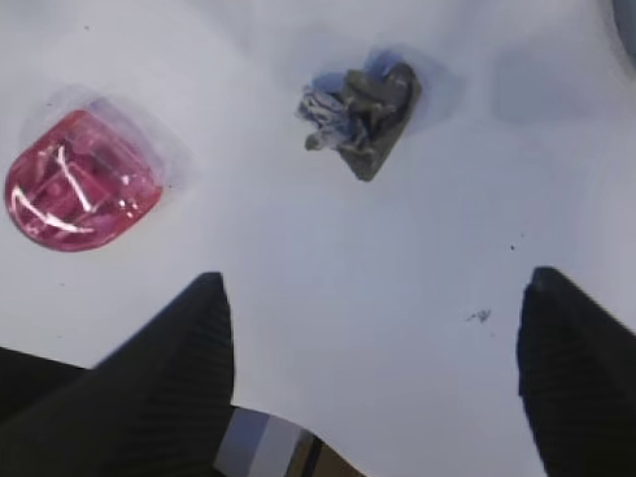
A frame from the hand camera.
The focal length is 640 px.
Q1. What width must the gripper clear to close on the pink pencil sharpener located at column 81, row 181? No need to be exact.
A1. 4 cm

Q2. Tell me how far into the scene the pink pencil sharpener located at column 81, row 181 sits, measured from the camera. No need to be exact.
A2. 19 cm

